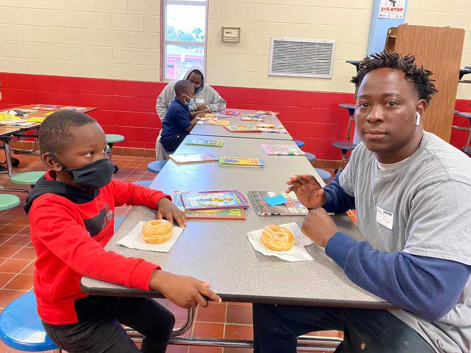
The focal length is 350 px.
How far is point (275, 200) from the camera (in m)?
1.634
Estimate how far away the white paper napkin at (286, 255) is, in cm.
121.4
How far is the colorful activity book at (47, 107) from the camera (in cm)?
460.9
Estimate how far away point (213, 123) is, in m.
3.803
